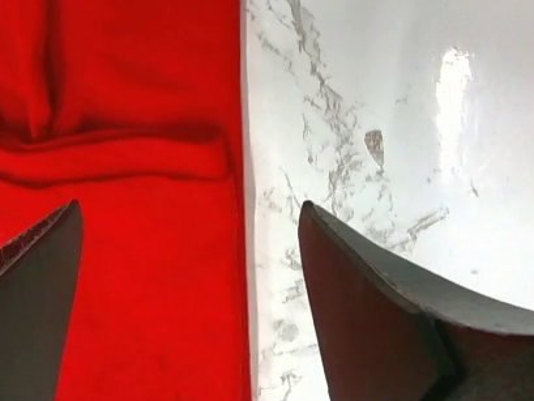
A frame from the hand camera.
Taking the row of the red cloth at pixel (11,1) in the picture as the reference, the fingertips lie below it.
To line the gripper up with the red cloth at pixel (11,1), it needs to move 78 mm left.
